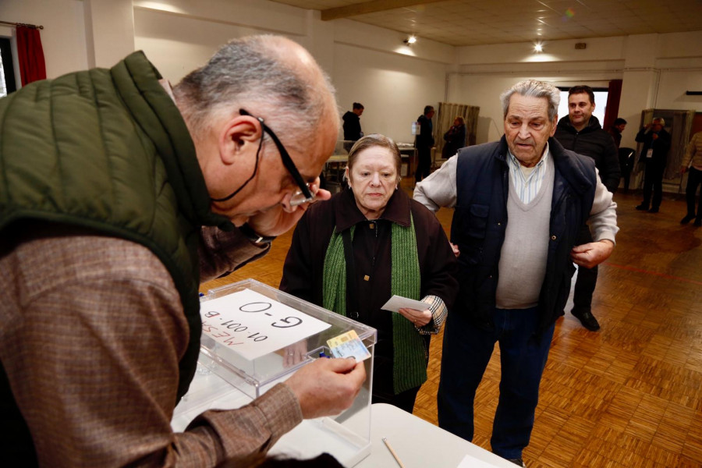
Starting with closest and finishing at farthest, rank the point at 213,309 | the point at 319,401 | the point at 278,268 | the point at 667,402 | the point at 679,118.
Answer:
the point at 319,401
the point at 213,309
the point at 667,402
the point at 278,268
the point at 679,118

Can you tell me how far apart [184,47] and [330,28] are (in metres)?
3.24

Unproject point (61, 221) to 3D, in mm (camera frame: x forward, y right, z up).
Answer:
(492, -298, 13)

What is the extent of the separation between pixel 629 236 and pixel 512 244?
5561 millimetres

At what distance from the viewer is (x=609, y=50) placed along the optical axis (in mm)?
11492

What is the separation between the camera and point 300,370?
0.79 m

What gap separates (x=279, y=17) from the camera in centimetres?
946

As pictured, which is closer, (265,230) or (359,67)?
(265,230)

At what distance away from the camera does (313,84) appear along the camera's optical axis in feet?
2.40

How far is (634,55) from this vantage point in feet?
36.2

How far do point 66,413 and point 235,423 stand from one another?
225 mm

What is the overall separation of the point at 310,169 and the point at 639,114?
12.6 meters

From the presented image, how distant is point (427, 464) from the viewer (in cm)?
107

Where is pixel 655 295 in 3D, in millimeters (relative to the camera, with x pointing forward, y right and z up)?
(4352, 2766, -556)

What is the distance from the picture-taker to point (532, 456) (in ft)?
7.30

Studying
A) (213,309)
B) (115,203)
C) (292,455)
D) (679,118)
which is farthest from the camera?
(679,118)

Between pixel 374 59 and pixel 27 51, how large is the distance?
7.59 meters

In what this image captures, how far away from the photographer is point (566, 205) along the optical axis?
1876mm

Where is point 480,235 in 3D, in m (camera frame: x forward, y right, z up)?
(1.93, 0.52, -0.01)

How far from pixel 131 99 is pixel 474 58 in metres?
14.7

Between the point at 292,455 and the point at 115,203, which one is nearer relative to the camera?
the point at 115,203

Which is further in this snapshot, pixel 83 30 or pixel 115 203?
pixel 83 30

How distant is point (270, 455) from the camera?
3.22 ft
